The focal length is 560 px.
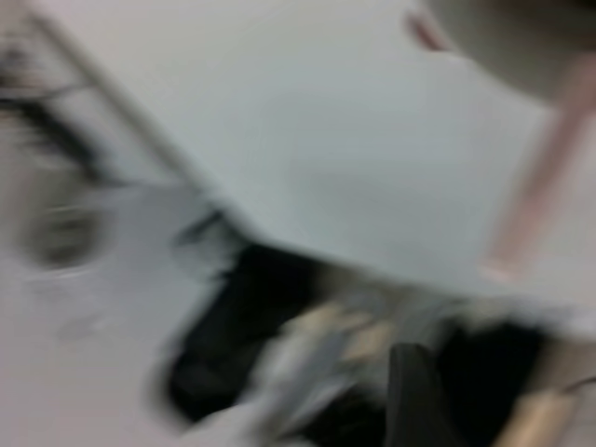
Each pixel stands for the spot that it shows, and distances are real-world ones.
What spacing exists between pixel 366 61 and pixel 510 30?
0.395ft

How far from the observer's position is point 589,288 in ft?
1.30

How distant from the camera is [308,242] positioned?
0.71 m

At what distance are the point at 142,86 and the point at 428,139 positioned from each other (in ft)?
1.33

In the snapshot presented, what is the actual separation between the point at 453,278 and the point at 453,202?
0.420 feet

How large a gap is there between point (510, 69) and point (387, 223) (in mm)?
275

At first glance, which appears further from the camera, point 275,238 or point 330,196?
point 275,238

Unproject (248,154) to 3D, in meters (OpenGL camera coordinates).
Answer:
(-0.048, 0.080, -0.610)

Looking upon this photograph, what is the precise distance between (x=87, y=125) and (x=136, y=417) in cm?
74.6

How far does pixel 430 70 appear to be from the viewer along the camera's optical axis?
0.33 metres

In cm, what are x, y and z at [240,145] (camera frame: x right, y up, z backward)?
(-5.6, 8.8, -60.5)

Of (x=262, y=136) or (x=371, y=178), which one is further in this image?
(x=262, y=136)

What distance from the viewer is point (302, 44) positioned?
386mm

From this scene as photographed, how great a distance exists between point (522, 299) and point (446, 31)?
27.8cm

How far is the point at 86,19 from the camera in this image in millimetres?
612

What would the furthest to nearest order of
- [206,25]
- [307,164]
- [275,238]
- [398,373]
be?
[275,238], [307,164], [206,25], [398,373]

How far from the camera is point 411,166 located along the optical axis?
41.8cm

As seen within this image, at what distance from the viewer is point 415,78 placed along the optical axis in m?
0.34

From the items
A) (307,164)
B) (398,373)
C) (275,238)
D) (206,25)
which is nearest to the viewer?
(398,373)

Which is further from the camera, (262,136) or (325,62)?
(262,136)

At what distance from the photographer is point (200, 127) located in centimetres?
64.3

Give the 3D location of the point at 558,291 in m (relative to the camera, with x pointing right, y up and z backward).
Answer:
(0.198, -0.048, -0.427)

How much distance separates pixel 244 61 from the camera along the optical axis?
18.00 inches
